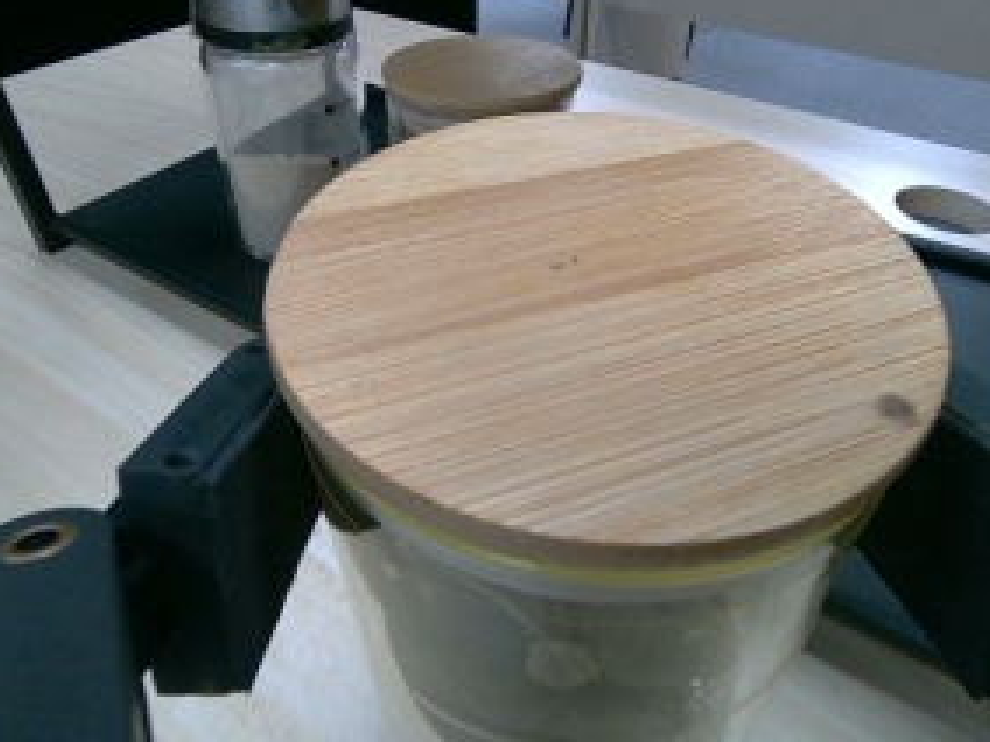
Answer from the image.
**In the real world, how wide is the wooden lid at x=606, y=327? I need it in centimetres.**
6.1cm

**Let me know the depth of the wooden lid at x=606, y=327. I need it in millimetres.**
69mm

